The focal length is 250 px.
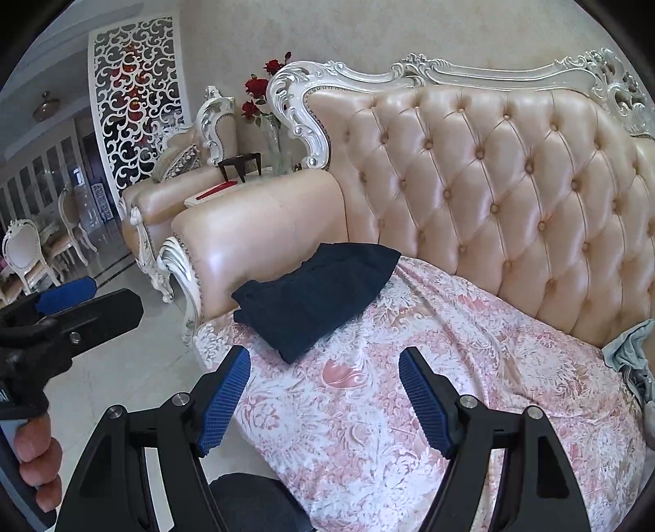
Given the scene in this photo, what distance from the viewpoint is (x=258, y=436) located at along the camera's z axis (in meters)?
0.319

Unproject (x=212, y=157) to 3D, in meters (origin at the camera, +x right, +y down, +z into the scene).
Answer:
(-0.803, -0.891, 1.548)

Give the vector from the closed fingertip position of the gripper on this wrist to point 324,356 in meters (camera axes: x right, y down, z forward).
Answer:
(0.000, 0.093, 0.286)

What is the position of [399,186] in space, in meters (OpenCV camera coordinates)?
(0.218, -0.268, 0.662)

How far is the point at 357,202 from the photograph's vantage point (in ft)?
2.544

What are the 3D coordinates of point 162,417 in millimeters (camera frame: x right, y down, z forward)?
(-54, 46, 63)

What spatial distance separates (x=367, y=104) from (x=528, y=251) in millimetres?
617

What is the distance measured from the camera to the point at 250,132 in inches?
60.32

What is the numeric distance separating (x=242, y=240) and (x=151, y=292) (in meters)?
1.582

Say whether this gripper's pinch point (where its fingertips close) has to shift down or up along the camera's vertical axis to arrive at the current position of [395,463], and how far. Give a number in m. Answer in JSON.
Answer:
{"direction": "down", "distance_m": 0.199}

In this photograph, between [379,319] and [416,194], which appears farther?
[416,194]

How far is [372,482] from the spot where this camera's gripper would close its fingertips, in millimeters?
247

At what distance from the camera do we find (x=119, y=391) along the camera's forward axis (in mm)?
942

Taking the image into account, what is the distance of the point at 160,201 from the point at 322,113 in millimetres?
1188

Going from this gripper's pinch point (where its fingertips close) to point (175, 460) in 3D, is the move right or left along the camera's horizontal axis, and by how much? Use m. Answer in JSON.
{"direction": "left", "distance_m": 0.042}

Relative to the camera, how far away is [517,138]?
38.5cm

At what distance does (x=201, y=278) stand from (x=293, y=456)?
0.465 metres

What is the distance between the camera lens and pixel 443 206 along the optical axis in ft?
1.947

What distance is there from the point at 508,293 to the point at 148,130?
353.7 centimetres

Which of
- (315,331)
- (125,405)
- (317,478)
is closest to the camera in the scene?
(317,478)

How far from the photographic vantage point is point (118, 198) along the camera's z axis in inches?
85.41

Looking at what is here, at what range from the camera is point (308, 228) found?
2.425 feet

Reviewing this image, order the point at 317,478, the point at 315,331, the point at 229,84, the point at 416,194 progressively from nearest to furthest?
the point at 317,478, the point at 315,331, the point at 416,194, the point at 229,84

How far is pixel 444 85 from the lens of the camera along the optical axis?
1.640 feet

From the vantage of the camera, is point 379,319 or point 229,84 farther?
point 229,84

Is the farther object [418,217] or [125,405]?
[125,405]

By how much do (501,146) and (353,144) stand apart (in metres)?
0.450
